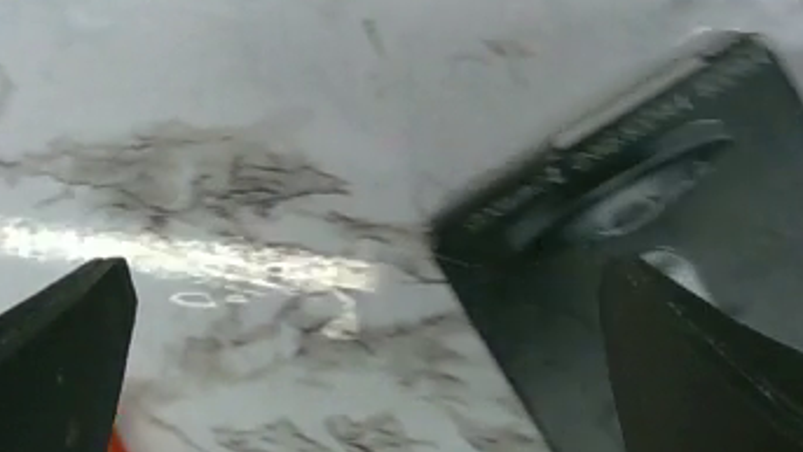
**Turning the picture 90 degrees clockwise into portrait, which half would hold the black Gillette razor pack at pixel <708, 176>, the bottom or top?**
bottom

**If I nudge the black Gillette razor pack at pixel <708, 176> horizontally to increase its separation from the gripper, does it move right or left?**
right

